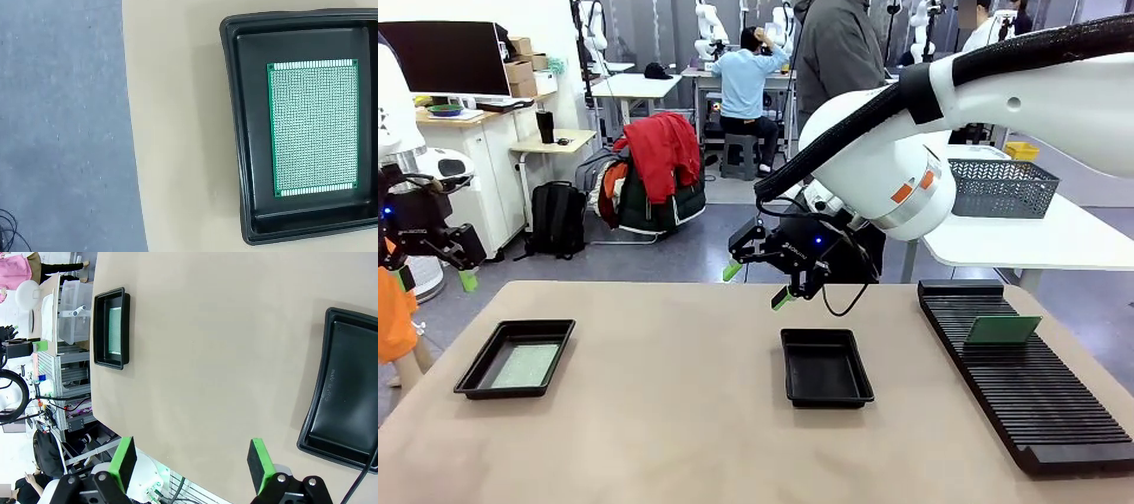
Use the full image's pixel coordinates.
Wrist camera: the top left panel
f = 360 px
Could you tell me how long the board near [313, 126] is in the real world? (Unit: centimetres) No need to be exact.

12 centimetres

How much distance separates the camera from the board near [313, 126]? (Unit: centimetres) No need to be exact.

31 centimetres

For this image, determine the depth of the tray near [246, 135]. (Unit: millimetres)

295 millimetres

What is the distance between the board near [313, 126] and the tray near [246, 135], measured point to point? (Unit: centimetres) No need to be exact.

6 centimetres

